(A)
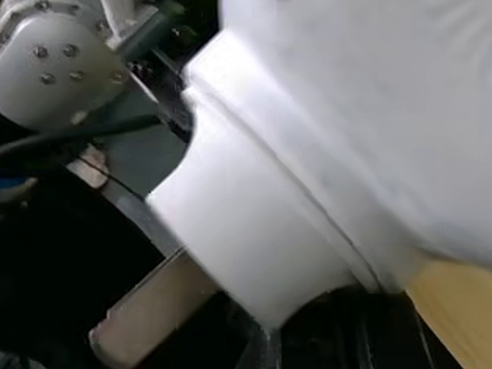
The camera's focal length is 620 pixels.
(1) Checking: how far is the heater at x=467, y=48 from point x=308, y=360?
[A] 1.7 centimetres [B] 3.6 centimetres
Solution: [B] 3.6 centimetres
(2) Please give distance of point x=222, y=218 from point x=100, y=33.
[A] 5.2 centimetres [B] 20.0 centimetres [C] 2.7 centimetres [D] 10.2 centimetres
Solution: [B] 20.0 centimetres
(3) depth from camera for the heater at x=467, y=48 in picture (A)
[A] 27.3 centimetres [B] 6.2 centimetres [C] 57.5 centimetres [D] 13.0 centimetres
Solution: [B] 6.2 centimetres
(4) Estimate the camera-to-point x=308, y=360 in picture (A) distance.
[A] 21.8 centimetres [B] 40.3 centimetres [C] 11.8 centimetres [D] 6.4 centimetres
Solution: [D] 6.4 centimetres
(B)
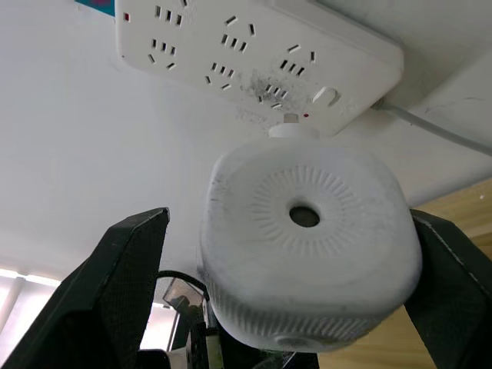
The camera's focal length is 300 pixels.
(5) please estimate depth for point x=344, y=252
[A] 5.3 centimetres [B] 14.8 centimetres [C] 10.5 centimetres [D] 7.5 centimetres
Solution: [D] 7.5 centimetres
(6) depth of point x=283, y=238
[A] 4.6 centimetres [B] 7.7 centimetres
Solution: [B] 7.7 centimetres
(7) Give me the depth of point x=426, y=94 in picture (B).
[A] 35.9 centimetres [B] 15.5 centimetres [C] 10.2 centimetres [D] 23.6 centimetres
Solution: [D] 23.6 centimetres
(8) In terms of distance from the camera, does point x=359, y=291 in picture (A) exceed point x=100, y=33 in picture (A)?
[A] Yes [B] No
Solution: [B] No
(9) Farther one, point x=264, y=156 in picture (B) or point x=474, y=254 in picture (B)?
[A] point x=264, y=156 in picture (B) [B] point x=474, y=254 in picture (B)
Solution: [A] point x=264, y=156 in picture (B)
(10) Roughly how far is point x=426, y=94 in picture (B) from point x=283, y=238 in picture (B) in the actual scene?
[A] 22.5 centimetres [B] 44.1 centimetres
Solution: [A] 22.5 centimetres
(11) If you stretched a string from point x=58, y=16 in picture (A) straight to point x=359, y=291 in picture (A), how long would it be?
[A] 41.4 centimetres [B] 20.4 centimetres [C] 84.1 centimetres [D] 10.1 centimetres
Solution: [B] 20.4 centimetres
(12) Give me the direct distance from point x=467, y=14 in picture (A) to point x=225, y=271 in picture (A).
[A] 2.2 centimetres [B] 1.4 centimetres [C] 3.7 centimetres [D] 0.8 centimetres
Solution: [C] 3.7 centimetres
